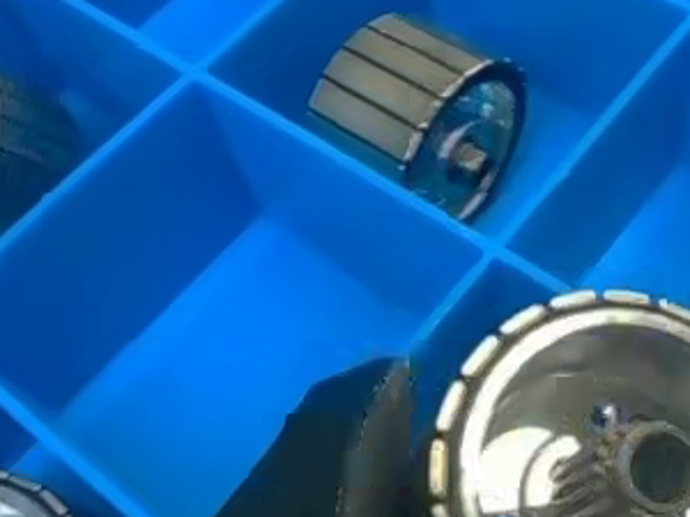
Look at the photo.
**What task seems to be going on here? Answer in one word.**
Sorting

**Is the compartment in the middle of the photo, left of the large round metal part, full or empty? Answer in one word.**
Empty

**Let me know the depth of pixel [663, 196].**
5.9 inches.

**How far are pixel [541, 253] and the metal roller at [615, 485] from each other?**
2.0 inches.

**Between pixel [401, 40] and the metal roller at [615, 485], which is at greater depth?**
Pixel [401, 40].

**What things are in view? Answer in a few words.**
Blue divided tray, round metal parts, dark gripper finger

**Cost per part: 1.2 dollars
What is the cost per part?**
The cost per part is 1.2 dollars.

